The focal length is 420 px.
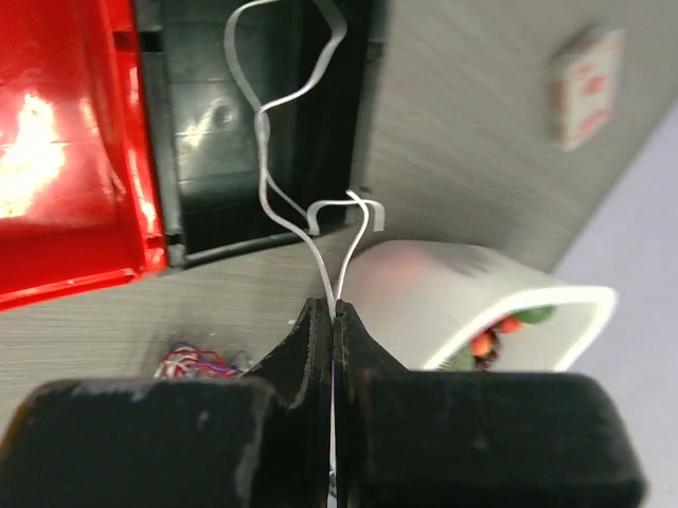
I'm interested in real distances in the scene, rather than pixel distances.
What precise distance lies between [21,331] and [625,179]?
0.826 metres

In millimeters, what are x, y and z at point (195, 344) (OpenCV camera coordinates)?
(-125, 76, 357)

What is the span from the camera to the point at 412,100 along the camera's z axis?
0.346m

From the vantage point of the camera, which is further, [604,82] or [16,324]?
[604,82]

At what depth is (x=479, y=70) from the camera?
1.213 feet

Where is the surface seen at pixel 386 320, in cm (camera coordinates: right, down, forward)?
(3.7, 5.2, 33.8)

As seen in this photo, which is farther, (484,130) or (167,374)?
(484,130)

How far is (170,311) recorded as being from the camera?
1.064 ft

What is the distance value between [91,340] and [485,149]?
0.400 metres

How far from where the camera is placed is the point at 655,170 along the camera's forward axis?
0.683m

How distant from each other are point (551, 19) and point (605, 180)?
354mm

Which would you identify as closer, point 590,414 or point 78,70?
point 590,414

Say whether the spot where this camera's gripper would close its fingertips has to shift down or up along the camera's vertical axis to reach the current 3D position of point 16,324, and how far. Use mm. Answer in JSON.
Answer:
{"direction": "down", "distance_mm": 26}

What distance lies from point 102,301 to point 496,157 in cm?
40.0

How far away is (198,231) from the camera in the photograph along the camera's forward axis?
0.275 meters

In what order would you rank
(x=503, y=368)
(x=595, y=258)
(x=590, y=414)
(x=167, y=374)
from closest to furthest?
(x=590, y=414), (x=167, y=374), (x=503, y=368), (x=595, y=258)

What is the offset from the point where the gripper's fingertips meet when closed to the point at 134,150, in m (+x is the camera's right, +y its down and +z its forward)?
(-0.085, -0.063, 0.028)

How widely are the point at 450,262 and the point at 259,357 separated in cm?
20.7

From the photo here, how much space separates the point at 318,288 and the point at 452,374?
0.375 meters

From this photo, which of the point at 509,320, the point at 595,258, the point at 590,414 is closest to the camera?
the point at 590,414

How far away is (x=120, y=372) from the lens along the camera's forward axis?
0.329 meters

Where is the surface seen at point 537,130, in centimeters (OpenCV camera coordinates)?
(22.5, -14.3, 46.9)

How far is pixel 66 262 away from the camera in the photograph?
9.10 inches

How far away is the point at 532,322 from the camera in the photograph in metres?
0.511

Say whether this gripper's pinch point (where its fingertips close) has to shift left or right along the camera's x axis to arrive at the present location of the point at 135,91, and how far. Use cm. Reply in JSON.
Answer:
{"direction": "left", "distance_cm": 7.9}

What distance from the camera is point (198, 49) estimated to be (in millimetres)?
235

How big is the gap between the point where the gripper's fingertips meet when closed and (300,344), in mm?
51
